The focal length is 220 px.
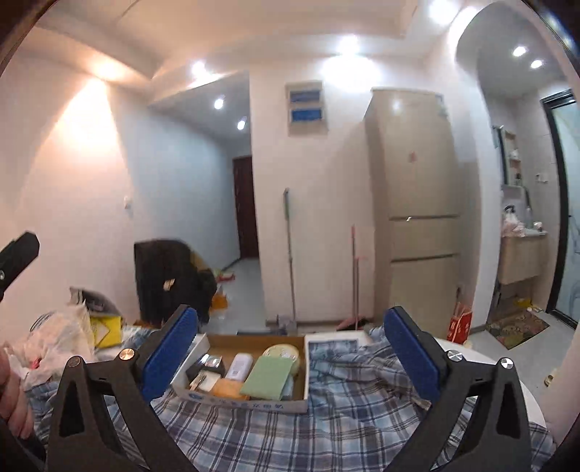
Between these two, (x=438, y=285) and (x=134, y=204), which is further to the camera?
(x=134, y=204)

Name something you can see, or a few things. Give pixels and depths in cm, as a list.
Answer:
- cardboard box (250, 374): 33.6 cm
- plaid cloth (355, 410): 27.2 cm

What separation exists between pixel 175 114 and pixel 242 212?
8.246 feet

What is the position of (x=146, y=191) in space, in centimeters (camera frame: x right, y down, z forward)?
(-154.3, -55.6, 201.7)

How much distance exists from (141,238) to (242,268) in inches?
89.51

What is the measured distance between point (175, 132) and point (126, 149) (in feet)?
3.278

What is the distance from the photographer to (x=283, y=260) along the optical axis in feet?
5.993

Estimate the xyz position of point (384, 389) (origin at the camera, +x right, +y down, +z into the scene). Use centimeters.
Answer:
(17.1, 26.2, 30.9)

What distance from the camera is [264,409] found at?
28.5 centimetres

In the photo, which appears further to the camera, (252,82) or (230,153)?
(230,153)

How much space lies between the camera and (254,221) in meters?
4.515

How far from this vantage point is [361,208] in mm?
1673

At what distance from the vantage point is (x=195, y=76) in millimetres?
1621

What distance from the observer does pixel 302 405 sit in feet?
0.914

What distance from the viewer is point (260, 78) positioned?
1624 millimetres

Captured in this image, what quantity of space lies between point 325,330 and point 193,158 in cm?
289.5

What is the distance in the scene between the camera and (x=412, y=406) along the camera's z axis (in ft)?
0.816

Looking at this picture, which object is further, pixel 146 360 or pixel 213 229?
pixel 213 229
